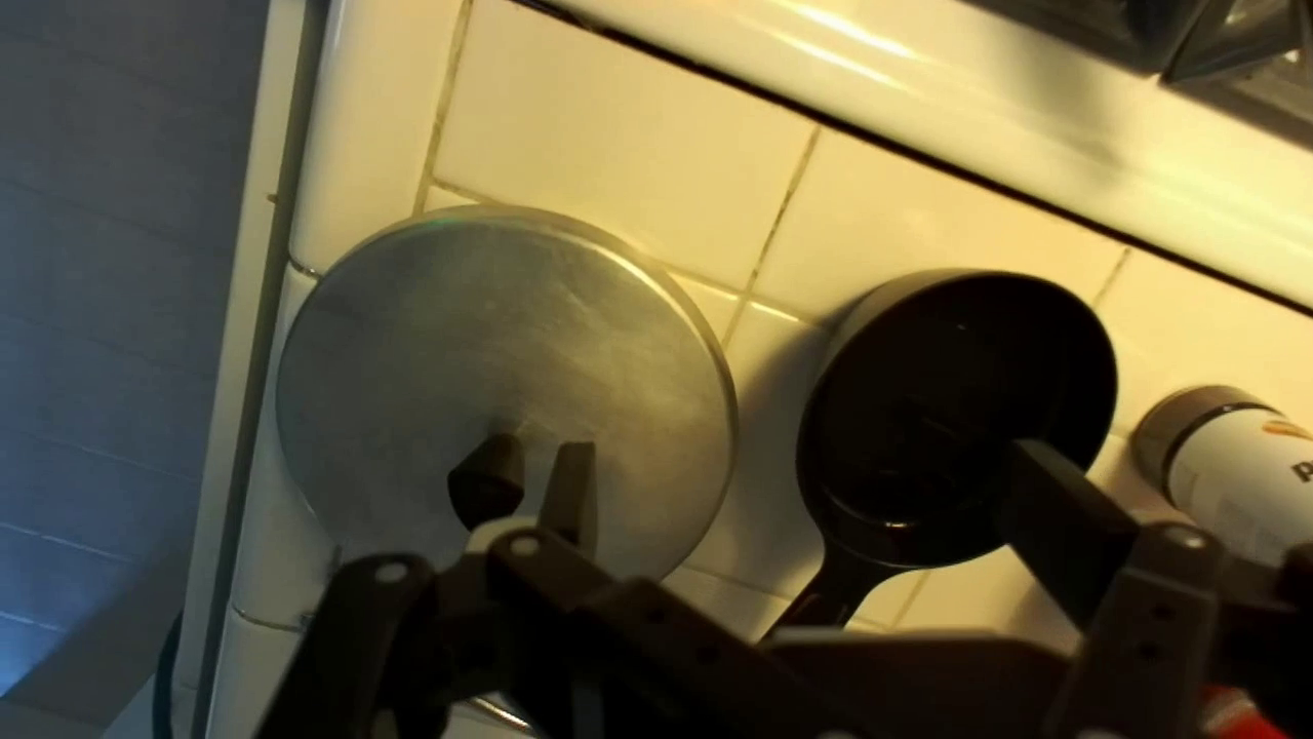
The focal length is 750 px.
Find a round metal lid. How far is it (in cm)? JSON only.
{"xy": [494, 324], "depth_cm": 23.2}
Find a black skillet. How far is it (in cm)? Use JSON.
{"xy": [968, 367], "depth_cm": 23.7}
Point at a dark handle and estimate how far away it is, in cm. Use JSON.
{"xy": [849, 576], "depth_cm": 24.1}
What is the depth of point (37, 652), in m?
1.529
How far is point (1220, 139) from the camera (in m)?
0.241
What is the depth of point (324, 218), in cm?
24.5
